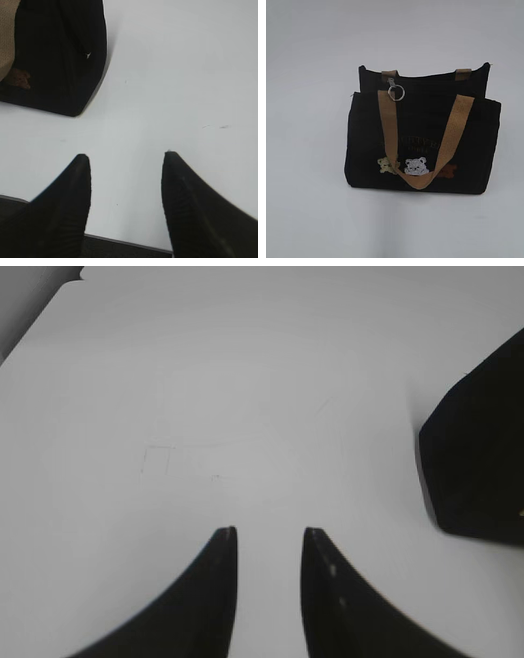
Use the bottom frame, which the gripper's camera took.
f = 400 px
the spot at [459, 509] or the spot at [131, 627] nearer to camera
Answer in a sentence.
The spot at [131, 627] is nearer the lens.
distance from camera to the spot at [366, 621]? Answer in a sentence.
It's roughly 72 millimetres from the lens.
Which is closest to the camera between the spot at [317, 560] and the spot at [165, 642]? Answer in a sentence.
The spot at [165, 642] is closer to the camera.
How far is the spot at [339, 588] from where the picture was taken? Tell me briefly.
Depth: 84 millimetres.
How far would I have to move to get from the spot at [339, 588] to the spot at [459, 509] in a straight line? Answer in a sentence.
My estimate is 254 millimetres.
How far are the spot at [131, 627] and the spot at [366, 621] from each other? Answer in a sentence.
I get 41 millimetres.
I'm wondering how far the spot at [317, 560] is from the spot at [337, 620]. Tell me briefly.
Roughly 23 millimetres.
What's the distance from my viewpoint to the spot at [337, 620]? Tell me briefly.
74 millimetres.
